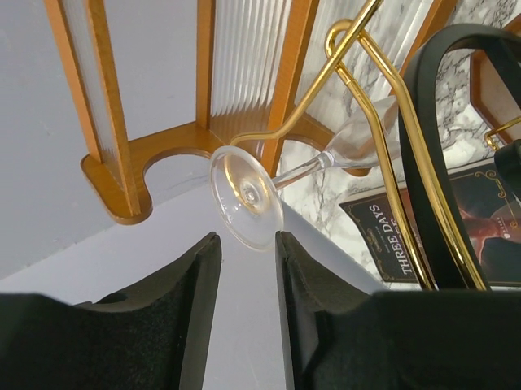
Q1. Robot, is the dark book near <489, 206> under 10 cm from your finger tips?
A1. no

